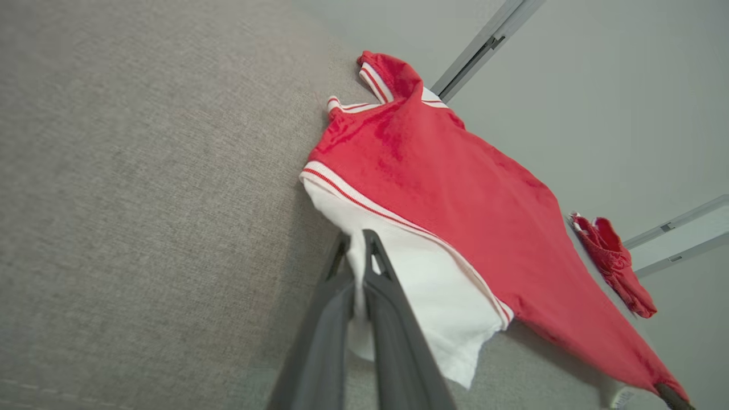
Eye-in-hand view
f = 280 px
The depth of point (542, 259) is 27 cm.
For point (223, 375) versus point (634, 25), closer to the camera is point (223, 375).
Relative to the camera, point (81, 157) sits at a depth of 12 cm.
